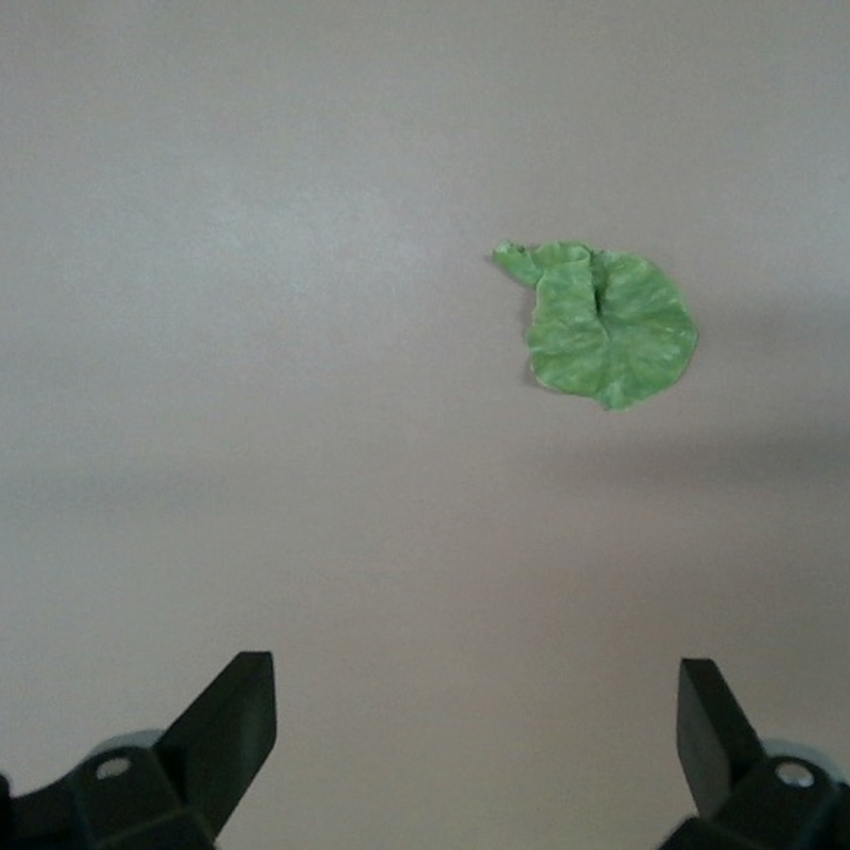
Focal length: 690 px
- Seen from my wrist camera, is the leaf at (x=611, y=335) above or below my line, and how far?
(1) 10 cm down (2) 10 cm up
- 2
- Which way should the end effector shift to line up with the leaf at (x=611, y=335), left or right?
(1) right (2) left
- 1
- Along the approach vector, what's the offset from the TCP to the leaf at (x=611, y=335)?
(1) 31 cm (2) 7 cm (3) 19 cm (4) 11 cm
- 1
